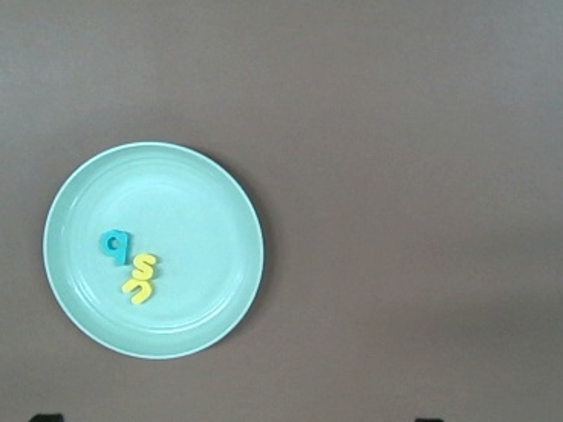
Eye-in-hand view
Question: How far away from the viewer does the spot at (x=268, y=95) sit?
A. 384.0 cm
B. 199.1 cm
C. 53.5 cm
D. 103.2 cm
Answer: C

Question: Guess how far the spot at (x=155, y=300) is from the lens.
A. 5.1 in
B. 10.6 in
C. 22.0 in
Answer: C

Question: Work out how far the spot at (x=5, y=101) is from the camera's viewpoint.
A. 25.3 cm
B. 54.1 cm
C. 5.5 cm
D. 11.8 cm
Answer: B

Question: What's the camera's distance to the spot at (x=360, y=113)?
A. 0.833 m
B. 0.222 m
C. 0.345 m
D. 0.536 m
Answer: D

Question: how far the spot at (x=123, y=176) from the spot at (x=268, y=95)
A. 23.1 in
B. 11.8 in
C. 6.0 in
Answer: C

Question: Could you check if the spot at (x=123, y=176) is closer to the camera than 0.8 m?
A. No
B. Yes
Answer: B

